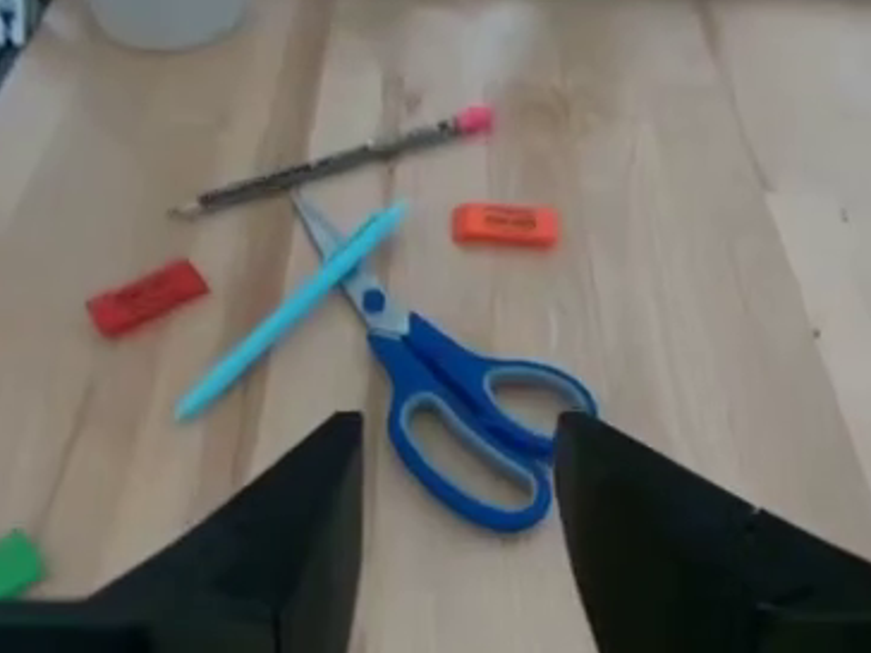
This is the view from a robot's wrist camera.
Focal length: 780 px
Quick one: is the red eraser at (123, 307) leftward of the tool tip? yes
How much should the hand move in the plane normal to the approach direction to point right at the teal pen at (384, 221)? 1.1 cm to the left; 3.2 cm down
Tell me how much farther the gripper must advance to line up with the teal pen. approx. 25.2 cm
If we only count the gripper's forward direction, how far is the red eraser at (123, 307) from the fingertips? approx. 21.5 cm
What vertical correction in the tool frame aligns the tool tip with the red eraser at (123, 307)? 6.0 cm down
